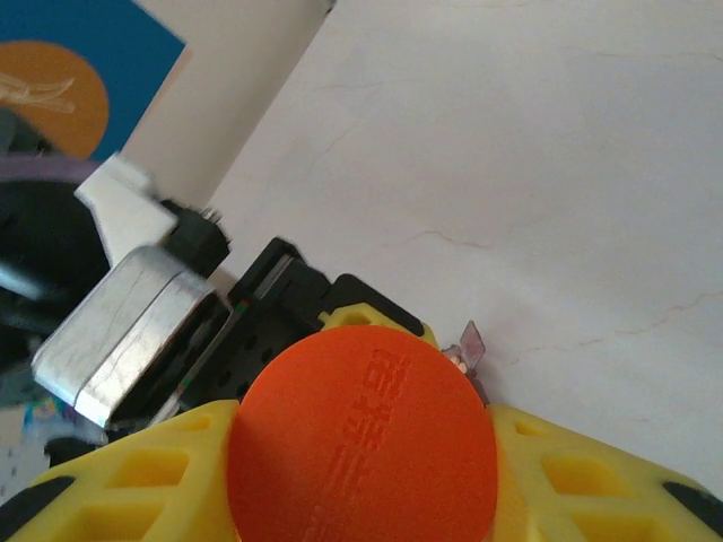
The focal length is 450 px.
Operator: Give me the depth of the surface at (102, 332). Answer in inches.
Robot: Looks like 4.2 inches.
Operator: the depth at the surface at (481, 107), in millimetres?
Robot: It's roughly 470 millimetres from the lens.
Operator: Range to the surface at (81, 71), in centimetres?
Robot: Approximately 60.3 centimetres.
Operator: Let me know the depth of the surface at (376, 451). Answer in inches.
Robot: It's 2.8 inches away.
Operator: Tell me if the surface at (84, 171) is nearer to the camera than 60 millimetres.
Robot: No.
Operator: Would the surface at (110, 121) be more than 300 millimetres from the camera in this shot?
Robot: Yes.
